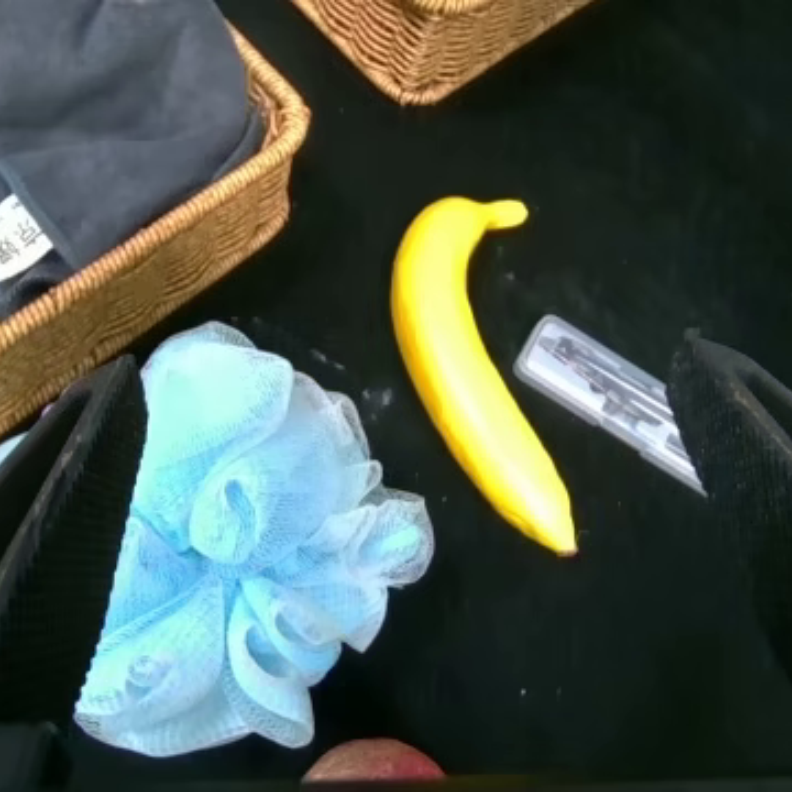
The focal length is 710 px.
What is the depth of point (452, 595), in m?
0.31
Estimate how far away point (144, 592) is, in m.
0.20
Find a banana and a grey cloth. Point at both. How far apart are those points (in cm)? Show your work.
Banana: pixel (491, 441), depth ≈ 31.1 cm
Grey cloth: pixel (102, 117), depth ≈ 30.5 cm
Gap in the image plane ≈ 21.9 cm
Depth gap = 31.1 - 30.5 = 0.6 cm
Total distance = √(gap in the image plane² + depth gap²) = √(21.9² + 0.6²) = 21.9 cm
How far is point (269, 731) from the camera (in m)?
0.20
